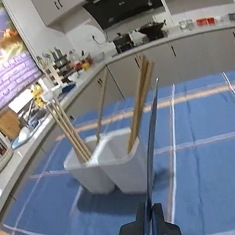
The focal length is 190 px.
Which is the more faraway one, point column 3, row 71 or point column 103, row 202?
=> Point column 3, row 71
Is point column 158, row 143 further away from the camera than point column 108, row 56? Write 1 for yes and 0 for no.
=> 0
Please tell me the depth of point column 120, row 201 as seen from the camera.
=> About 31.8 centimeters
